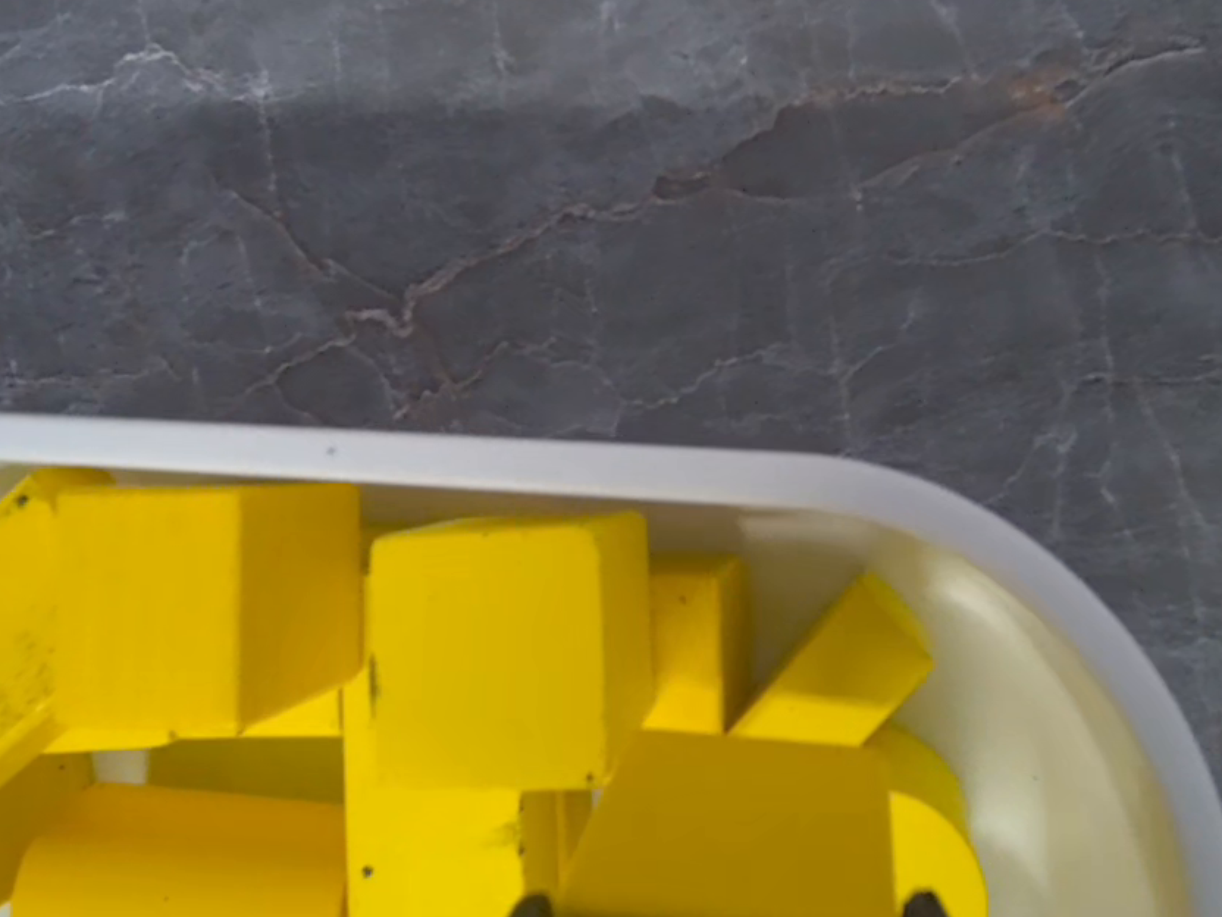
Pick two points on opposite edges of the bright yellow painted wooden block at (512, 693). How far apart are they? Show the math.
Real span: about 3.1 cm
Opposite edges: (506, 520), (516, 788)
Apparent span = sqrt((516 - 506)^2 + (788 - 520)^2) = 268 px
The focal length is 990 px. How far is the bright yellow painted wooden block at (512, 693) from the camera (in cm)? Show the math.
Distance from the camera = focal length * real span / apparent span = 990 * 3.1 / 268 = 11.5 cm
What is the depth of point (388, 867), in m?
0.154
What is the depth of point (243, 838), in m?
0.166
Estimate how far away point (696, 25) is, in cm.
18.4
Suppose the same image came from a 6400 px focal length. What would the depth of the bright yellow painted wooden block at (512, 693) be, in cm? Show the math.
Distance from the camera = focal length * real span / apparent span = 6400 * 3.1 / 268 = 74.0 cm
